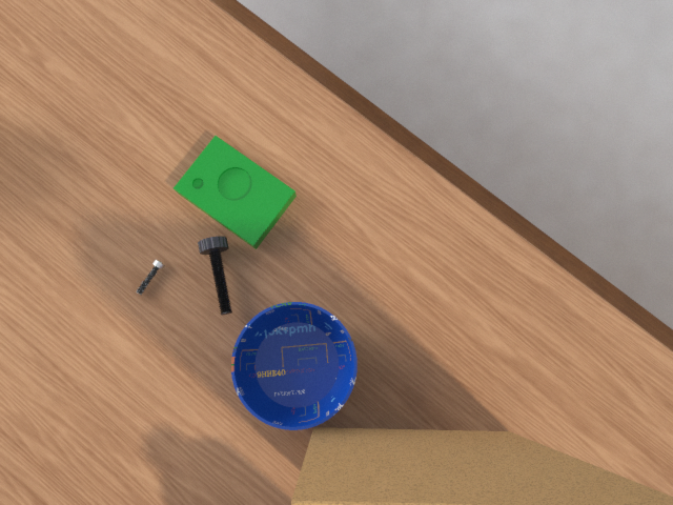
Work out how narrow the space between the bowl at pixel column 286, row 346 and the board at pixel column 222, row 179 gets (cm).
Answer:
Approx. 5.7 cm.
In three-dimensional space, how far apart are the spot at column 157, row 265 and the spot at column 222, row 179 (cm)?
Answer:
Approx. 9.0 cm.
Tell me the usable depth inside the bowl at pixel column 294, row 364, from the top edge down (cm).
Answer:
Approx. 3.4 cm.
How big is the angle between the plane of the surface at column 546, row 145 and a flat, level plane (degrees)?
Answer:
Approx. 90 degrees.
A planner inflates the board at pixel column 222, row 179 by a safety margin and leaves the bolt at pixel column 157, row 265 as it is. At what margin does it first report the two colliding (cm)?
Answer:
Approx. 5.5 cm.
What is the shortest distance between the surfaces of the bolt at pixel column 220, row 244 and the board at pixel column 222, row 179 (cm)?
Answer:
Approx. 0.7 cm.
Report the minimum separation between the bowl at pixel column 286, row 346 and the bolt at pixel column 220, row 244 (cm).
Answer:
Approx. 2.4 cm.
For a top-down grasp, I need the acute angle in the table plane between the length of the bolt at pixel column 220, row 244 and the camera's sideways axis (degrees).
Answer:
Approx. 77 degrees.
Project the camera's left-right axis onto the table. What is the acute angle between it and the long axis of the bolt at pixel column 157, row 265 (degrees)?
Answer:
Approx. 57 degrees.
